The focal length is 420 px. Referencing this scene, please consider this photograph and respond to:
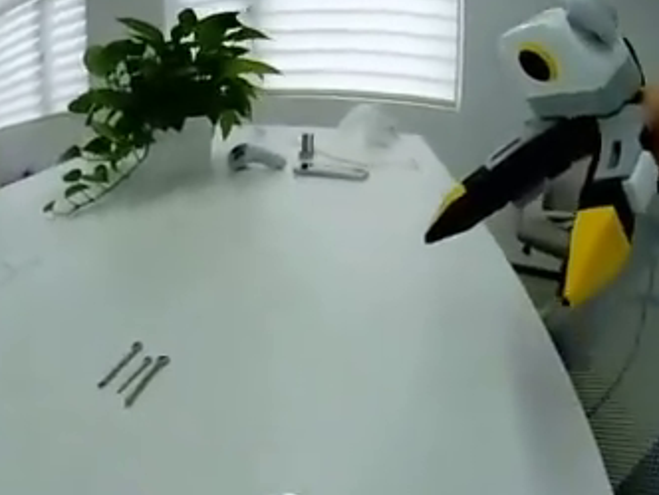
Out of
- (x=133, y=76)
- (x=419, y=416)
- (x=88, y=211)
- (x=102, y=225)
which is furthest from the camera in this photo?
(x=133, y=76)

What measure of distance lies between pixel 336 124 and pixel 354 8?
0.713 m

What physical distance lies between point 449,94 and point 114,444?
2.407 meters

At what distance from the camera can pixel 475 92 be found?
84.79 inches

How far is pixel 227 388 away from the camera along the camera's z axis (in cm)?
24.5

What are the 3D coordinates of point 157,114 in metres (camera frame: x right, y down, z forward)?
(-0.301, -0.255, 0.699)

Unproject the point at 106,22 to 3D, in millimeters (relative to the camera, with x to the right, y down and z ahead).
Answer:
(-1443, -1652, 2329)

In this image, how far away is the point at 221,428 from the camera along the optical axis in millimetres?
212

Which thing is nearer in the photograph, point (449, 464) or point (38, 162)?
point (449, 464)

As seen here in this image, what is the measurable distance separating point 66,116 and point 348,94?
2.075 meters

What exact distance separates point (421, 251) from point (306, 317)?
0.677ft

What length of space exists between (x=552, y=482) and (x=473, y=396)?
0.080m

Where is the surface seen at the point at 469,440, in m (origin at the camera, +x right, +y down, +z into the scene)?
(0.084, 0.106, 0.215)

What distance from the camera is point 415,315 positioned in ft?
1.132

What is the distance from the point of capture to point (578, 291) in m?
0.156

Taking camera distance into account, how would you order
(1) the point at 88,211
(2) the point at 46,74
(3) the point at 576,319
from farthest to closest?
(2) the point at 46,74 → (1) the point at 88,211 → (3) the point at 576,319

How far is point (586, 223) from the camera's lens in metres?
0.169

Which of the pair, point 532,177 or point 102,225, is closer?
point 532,177

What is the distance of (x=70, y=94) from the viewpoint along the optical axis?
2592mm

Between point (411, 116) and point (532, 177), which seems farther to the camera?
point (411, 116)

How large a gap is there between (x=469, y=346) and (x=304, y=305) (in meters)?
0.139

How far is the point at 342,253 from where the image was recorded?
1.517ft

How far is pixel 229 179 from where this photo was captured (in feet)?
2.645
